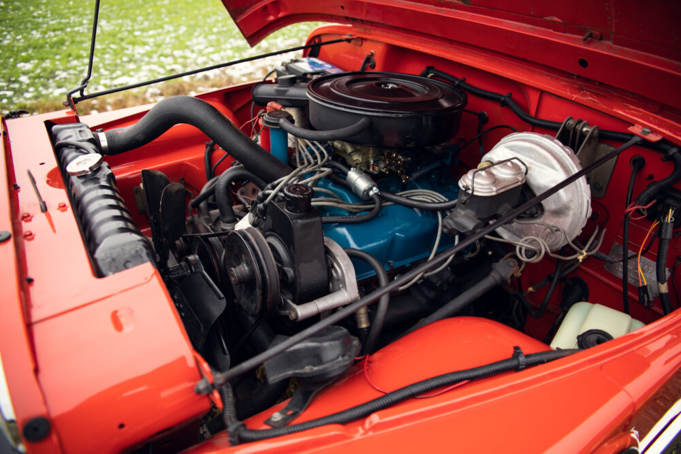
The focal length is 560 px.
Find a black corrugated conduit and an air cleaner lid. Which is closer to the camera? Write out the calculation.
Black corrugated conduit: pixel (403, 393), depth ≈ 83.1 cm
Air cleaner lid: pixel (386, 94), depth ≈ 129.0 cm
Depths: 83.1 < 129.0
Closer to the camera: black corrugated conduit
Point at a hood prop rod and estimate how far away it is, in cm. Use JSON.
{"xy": [177, 75], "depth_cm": 152.1}
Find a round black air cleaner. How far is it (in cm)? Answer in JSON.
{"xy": [387, 107], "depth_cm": 116.4}
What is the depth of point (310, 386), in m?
0.890
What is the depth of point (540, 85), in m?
1.249
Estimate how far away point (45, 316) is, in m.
0.762
